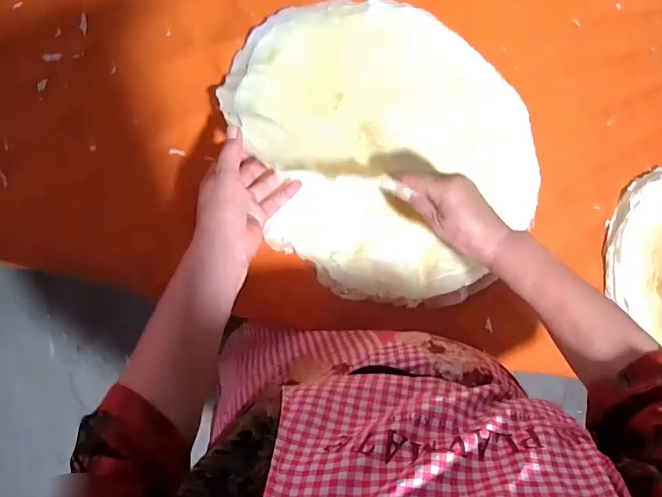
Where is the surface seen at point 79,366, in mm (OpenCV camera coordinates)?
(-719, 327, 1188)

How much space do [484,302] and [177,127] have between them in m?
0.459

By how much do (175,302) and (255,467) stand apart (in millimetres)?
169

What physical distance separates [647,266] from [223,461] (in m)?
0.732

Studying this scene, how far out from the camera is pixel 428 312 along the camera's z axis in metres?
0.600

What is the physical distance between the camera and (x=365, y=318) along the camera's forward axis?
1.941ft

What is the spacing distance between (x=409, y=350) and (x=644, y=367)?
0.218m

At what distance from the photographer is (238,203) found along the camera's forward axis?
0.422 m

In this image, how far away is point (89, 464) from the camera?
301 millimetres

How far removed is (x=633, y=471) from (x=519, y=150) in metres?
0.476

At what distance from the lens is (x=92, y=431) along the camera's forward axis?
32.8 cm

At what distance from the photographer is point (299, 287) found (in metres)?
0.561

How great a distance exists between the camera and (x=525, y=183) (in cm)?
61.1

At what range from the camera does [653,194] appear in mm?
681

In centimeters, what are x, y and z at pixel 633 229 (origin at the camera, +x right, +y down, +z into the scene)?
(49.1, -3.6, 65.9)

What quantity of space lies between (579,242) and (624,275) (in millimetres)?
104

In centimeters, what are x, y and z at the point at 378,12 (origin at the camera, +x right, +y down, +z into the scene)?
(6.2, -32.3, 59.0)

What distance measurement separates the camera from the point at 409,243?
0.622 metres
